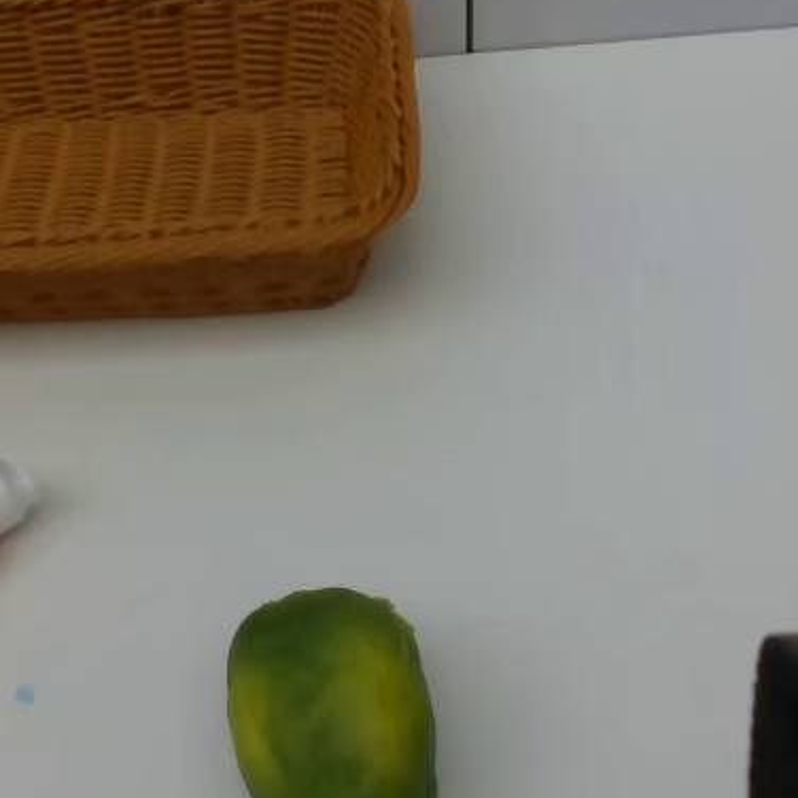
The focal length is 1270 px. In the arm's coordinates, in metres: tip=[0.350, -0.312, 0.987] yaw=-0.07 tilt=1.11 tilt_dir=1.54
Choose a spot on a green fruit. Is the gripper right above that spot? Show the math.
Green fruit: pixel (332, 724)
Where the gripper would land: below the picture
Offset right in the picture ≈ -0.012 m
Offset up in the picture ≈ 0.107 m
Picture right, in the arm's axes = (cos(yaw), sin(yaw)) = (cos(-0.07), sin(-0.07)) = (0.998, -0.070)
Picture up, in the arm's axes = (-sin(yaw), cos(yaw)) = (0.070, 0.998)
Move = offset right * picture right + offset up * picture up = -0.012 * (0.998, -0.070) + 0.107 * (0.070, 0.998) = (-0.004, 0.108) m
Target = tip + move = (0.350, -0.312) + (-0.004, 0.108) = (0.346, -0.204) m
Length of the move = sqrt((-0.004)^2 + 0.108^2) = 0.108 m
Lined up (within 0.02 m)? 0.108 >= 0.02, so no
